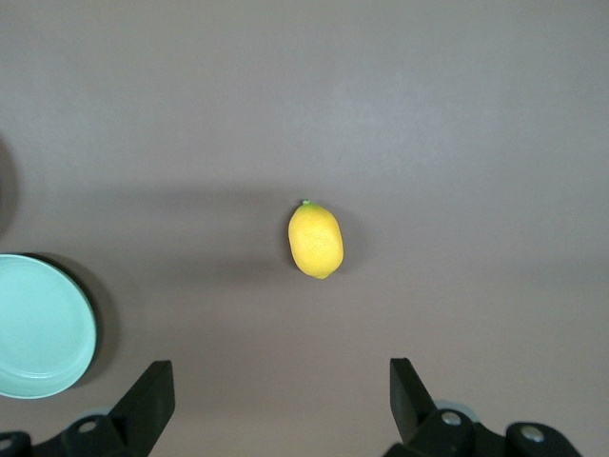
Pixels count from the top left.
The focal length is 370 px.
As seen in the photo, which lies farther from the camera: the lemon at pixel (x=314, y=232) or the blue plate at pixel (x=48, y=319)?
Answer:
The blue plate.
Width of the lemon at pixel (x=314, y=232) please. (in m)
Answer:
0.058 m.
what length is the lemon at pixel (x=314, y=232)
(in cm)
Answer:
9.3 cm.
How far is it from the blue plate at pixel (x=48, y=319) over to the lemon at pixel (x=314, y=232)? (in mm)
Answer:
385 mm.
